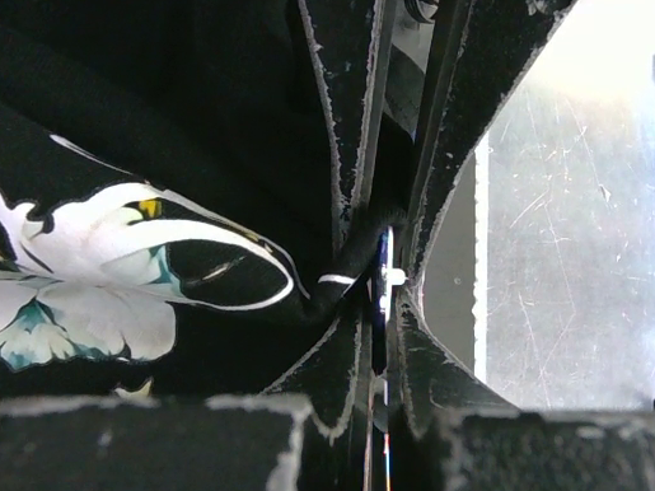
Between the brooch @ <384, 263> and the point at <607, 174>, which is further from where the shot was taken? The point at <607, 174>.
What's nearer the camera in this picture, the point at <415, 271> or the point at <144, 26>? The point at <415, 271>.
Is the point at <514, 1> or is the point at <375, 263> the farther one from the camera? The point at <375, 263>.
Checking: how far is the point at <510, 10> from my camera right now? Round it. Roughly 3 inches.
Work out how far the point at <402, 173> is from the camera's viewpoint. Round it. Roughly 5 inches.
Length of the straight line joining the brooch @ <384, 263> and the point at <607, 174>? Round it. Roughly 15 inches.
